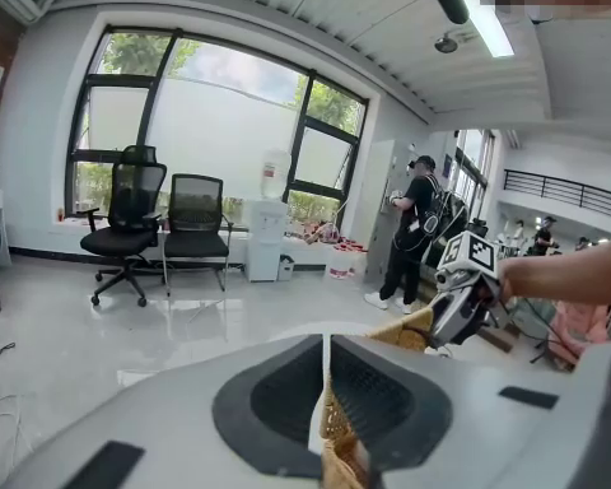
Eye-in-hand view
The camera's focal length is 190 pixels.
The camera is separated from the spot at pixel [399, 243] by 1.75 m.
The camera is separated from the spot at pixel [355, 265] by 2.17 m.
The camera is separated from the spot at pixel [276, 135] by 2.13 m.
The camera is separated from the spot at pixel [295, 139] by 2.18 m.
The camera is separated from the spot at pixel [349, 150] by 2.55 m.
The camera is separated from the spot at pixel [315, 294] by 1.96 m.
